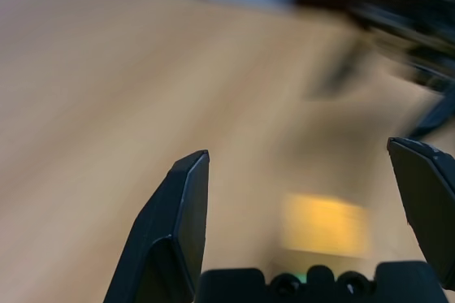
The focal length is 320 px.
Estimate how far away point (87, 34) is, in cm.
57.3
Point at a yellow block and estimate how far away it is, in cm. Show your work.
Position in the image: (320, 225)
Opposite edges: (283, 220), (367, 230)
Span in pixels = √((367 − 283)² + (230 − 220)²) = 85 px
Physical span ≈ 8.8 cm
Depth = focal length × physical span ÷ span in pixels = 320 × 8.8 ÷ 85 = 33.1 cm
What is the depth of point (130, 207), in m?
0.35
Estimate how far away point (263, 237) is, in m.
0.33
